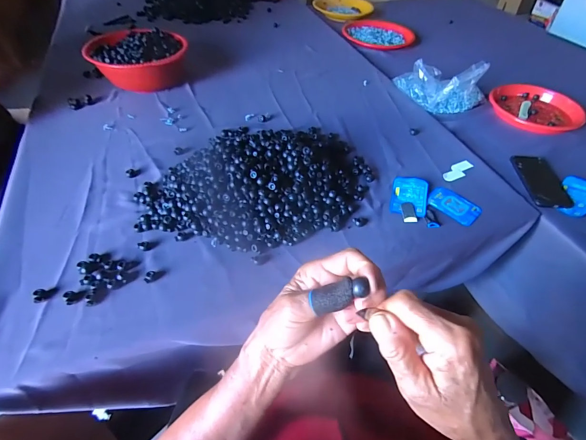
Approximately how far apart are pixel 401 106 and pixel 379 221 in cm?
41.3

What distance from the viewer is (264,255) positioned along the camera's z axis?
52.7 centimetres

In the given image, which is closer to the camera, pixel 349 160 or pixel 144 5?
pixel 349 160

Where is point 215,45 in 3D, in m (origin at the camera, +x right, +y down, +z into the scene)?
(-0.233, -0.539, 1.088)

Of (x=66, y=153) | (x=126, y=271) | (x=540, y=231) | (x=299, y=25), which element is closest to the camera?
(x=126, y=271)

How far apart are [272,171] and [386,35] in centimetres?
92.3

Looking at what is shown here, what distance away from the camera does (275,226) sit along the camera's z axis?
54.8 centimetres

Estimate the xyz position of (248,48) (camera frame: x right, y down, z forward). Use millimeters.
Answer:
(-130, -532, 1082)

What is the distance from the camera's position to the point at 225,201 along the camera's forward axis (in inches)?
21.93

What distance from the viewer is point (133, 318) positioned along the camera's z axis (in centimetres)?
46.5

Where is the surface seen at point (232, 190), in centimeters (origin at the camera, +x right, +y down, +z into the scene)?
(-9.7, -4.7, 55.8)

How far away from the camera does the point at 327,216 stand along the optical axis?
22.11 inches

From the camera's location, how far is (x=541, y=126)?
0.79m

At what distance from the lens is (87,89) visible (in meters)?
0.92

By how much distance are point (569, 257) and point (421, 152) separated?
0.35m

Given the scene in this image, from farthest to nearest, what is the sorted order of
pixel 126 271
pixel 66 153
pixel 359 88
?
pixel 359 88, pixel 66 153, pixel 126 271

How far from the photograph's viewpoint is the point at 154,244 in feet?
1.81

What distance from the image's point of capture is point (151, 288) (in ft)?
1.62

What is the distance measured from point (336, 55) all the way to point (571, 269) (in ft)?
2.91

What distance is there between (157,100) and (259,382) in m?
0.81

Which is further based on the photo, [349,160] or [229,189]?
[349,160]

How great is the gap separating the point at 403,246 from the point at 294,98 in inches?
20.99

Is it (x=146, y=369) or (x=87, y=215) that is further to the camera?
(x=87, y=215)
